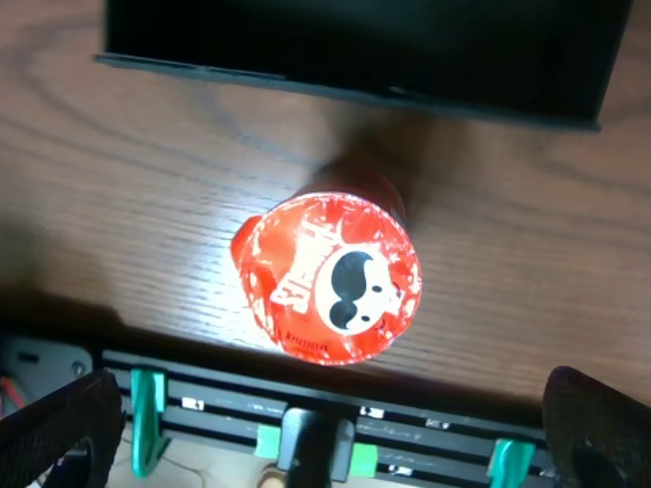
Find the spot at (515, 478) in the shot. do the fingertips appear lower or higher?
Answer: higher
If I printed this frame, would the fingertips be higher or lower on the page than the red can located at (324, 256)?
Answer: lower
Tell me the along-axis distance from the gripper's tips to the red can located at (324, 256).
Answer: 8.0 centimetres
